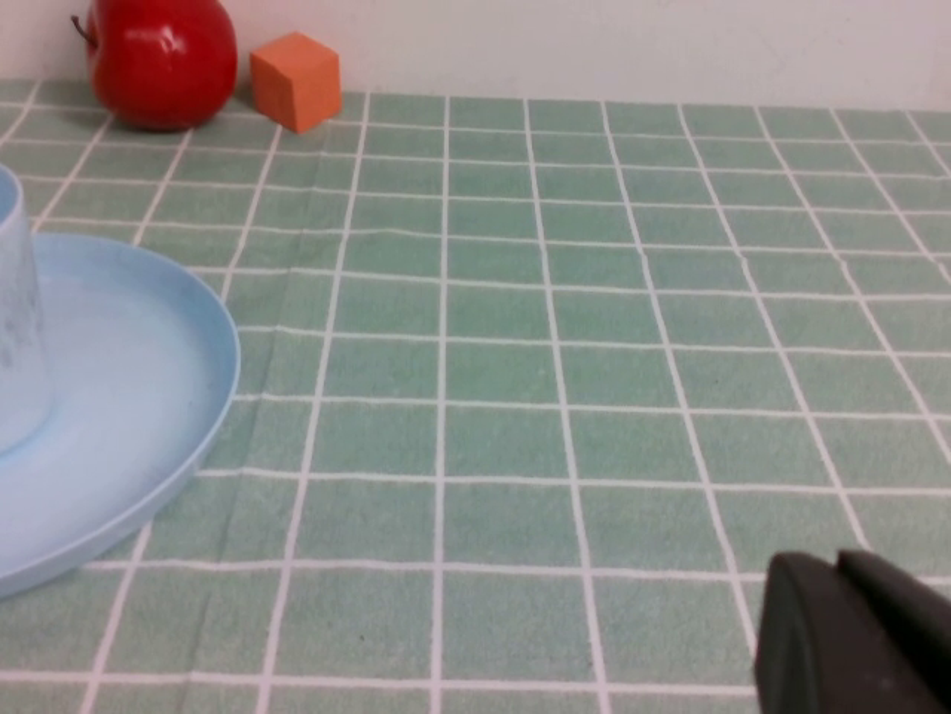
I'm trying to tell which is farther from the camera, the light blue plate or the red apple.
the red apple
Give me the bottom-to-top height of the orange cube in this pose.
3.7 cm
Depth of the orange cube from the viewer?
51.8 cm
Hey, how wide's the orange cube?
5.1 cm
